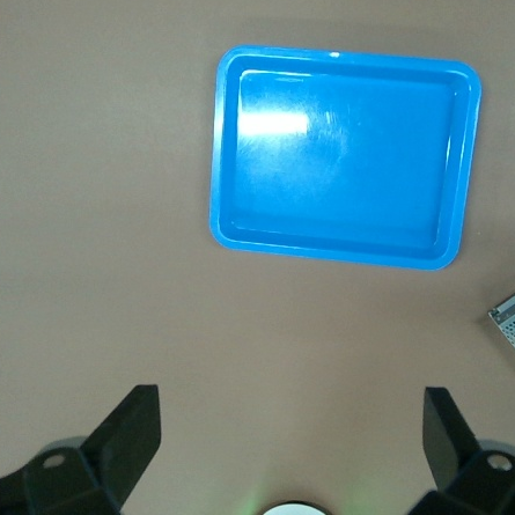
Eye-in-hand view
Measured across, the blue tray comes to 33.2 centimeters.
